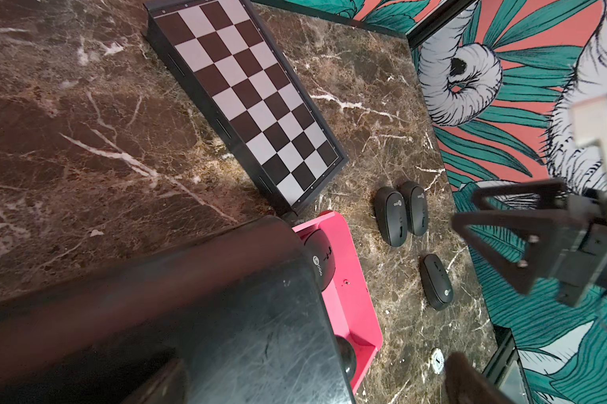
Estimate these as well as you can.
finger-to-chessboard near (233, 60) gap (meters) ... 0.32
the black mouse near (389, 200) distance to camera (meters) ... 0.43
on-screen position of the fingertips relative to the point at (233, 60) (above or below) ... below
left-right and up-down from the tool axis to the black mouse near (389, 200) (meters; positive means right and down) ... (0.12, 0.08)
